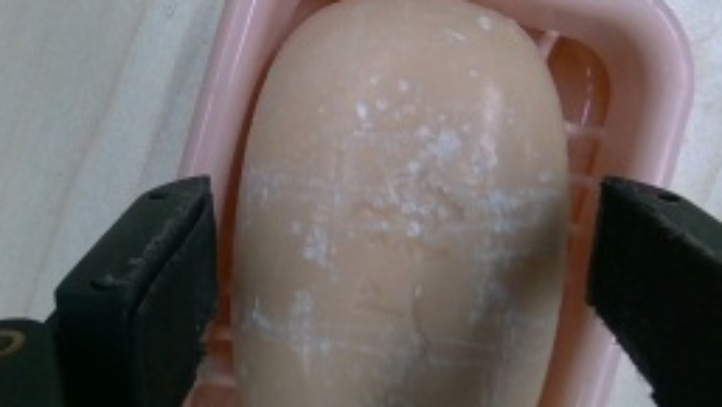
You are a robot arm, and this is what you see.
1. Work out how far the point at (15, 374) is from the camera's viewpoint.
~6.1 centimetres
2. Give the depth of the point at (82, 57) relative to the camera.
~13.8 centimetres
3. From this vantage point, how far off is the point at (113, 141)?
~14.0 centimetres
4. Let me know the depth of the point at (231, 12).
~10.8 centimetres
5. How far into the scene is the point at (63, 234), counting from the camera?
~14.2 centimetres
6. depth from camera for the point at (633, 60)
~10.9 centimetres
